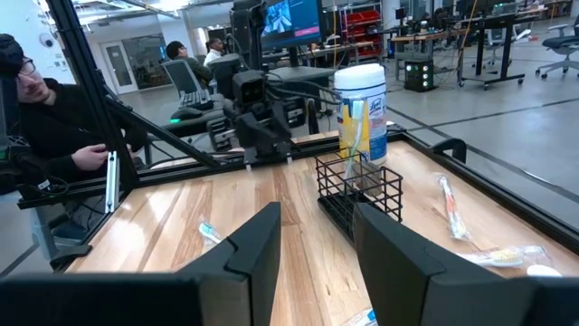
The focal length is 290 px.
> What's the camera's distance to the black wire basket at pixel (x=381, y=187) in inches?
The camera is 17.8 inches from the black wire basket at pixel (x=381, y=187).
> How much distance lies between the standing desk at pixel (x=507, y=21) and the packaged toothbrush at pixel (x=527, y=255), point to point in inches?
I'd say 199.6 inches.
